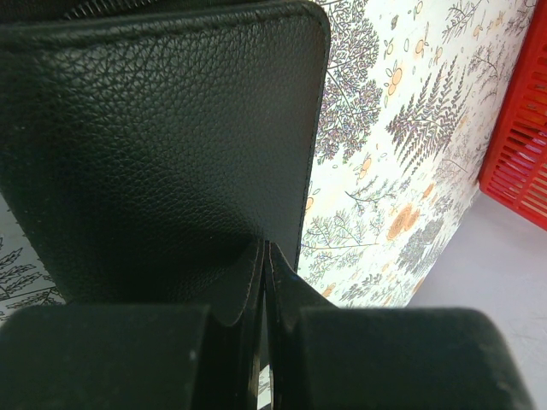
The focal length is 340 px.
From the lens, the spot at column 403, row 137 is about 25.7 centimeters away.
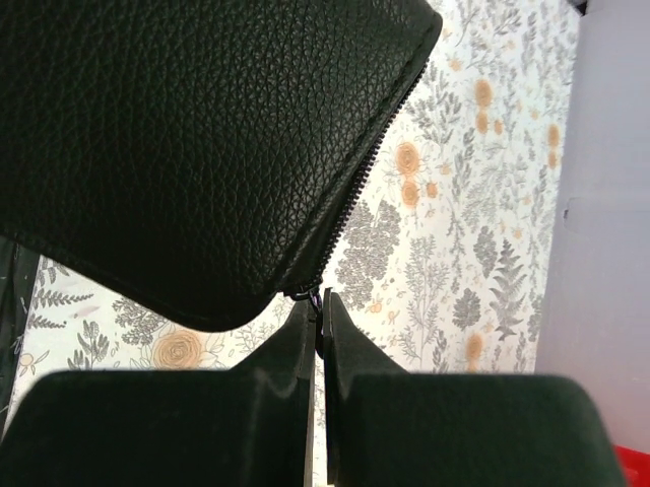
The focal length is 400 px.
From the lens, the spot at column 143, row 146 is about 8.5 centimeters away.
